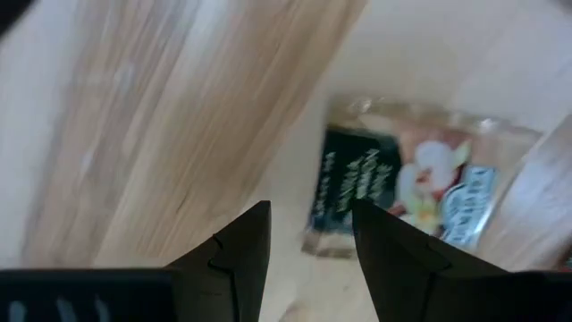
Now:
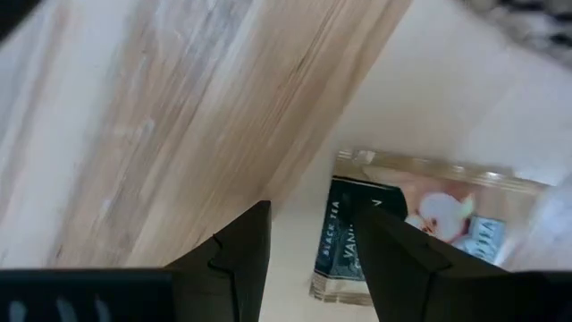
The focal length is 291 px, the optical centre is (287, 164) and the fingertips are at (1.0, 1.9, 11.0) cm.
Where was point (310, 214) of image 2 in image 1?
[304, 163]
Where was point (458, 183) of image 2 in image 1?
[453, 132]
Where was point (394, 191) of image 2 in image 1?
[389, 141]
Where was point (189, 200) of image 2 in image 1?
[174, 155]
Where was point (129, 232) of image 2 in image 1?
[113, 190]
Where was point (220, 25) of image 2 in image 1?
out of view
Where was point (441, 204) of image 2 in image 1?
[435, 153]
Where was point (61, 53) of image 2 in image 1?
out of view
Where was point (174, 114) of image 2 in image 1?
[155, 57]
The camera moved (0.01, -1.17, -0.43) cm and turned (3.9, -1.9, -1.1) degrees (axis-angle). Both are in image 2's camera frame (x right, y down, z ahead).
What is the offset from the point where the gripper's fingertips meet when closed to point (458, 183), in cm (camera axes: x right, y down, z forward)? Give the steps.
Match in image 1: (453, 132)
Lens distortion: small
With the camera's turn undone = (453, 132) rotated by (-3.9, 1.9, 1.1) degrees = (466, 155)
Parallax in y = 155 − 183 = -28 px
Pixels from centre = 155 − 164 = -9 px
Depth = (focal length × move down − pixels from centre × move ahead) / parallax = (291 × (-1.17) − (-9) × (-0.43)) / (-28) = (-340.47 − 3.87) / (-28) = -344.34 / (-28) = 12.3 cm
Right of the camera = (x − centre x) × depth / focal length = (458 − 287) × 12.3 / 291 = 7.2 cm
Down from the camera = (y − centre y) × depth / focal length = (183 − 164) × 12.3 / 291 = 0.8 cm
From the fingertips = (right, down, depth) − fingertips = (7.2, 0.8, 12.3) − (1.0, 1.9, 11.0) = (6.2, -1.1, 1.3) cm
Would the fingertips close on that exact spot? no
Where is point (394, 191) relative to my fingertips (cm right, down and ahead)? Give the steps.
Match in image 1: (389, 141)
Lens distortion: small
With the camera's turn undone = (389, 141) rotated by (-3.9, 1.9, 1.1) degrees = (400, 163)
Parallax in y = 163 − 191 = -28 px
Pixels from centre = 163 − 164 = -1 px
Depth = (focal length × move down − pixels from centre × move ahead) / parallax = (291 × (-1.17) − (-1) × (-0.43)) / (-28) = (-340.47 − 0.43) / (-28) = -340.9 / (-28) = 12.2 cm
Right of the camera = (x − centre x) × depth / focal length = (394 − 287) × 12.2 / 291 = 4.5 cm
Down from the camera = (y − centre y) × depth / focal length = (191 − 164) × 12.2 / 291 = 1.1 cm
From the fingertips = (right, down, depth) − fingertips = (4.5, 1.1, 12.2) − (1.0, 1.9, 11.0) = (3.5, -0.8, 1.2) cm
Would the fingertips close on that exact spot? maybe
